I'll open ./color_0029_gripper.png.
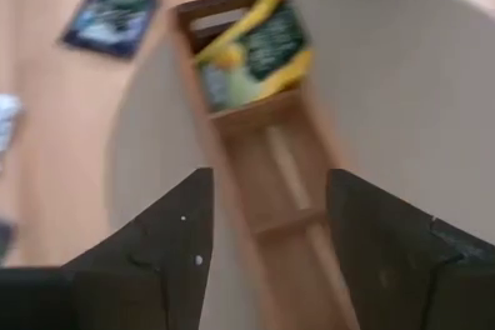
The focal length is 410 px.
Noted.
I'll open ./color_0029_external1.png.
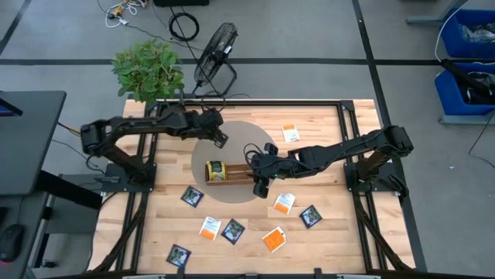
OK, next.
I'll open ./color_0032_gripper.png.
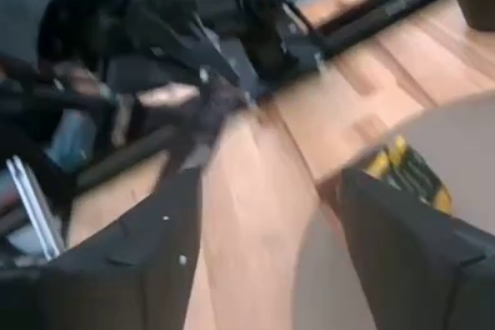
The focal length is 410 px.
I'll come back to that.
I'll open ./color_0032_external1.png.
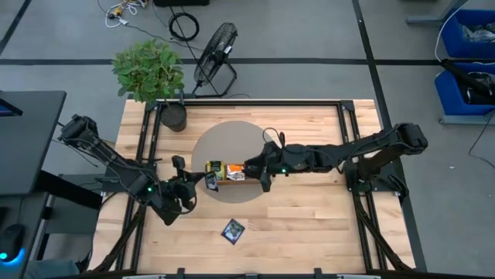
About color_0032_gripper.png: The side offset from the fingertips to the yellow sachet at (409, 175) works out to 12 cm to the right.
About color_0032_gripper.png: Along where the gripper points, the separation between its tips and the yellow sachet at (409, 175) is 17 cm.
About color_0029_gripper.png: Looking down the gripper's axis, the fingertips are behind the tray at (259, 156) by 17 cm.
